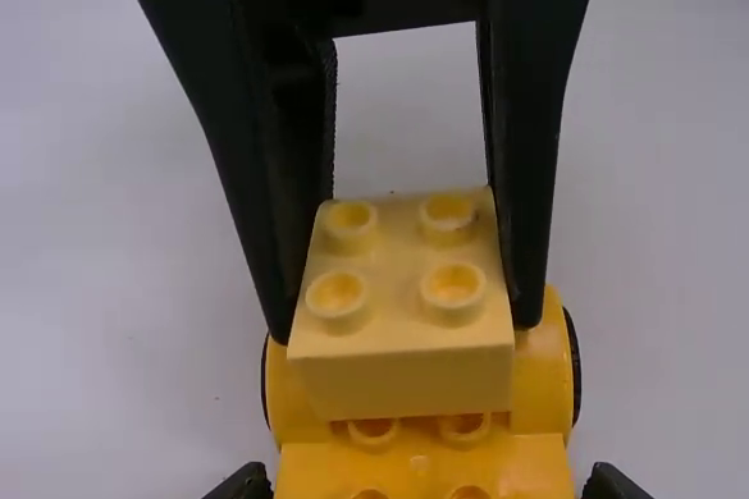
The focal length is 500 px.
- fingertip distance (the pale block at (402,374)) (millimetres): 31
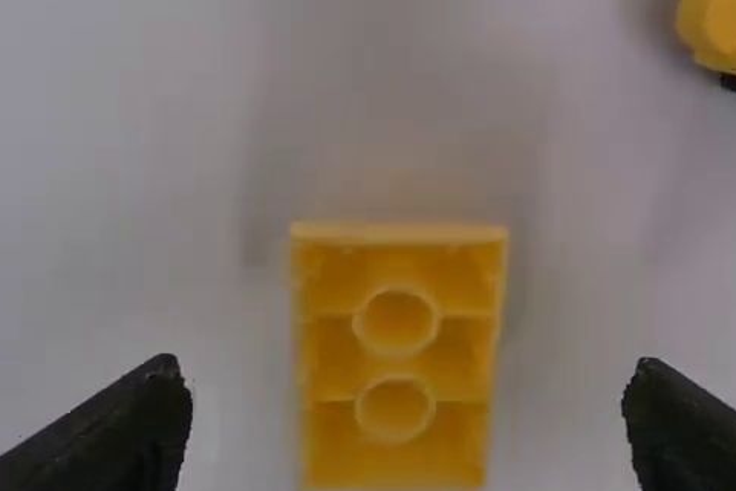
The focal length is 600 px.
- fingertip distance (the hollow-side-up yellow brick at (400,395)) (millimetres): 2
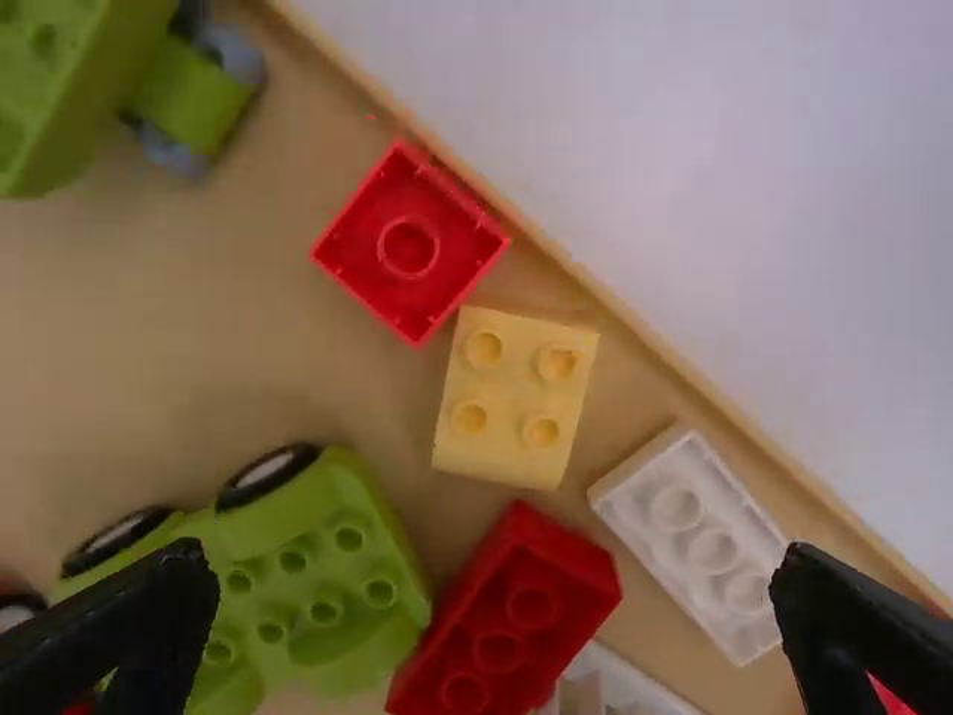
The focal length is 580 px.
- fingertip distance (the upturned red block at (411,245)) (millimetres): 69
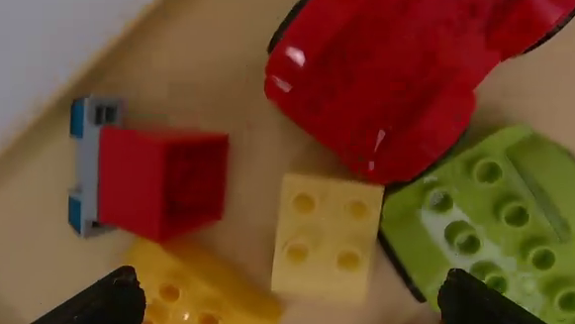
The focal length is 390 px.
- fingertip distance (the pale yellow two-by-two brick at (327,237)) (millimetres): 35
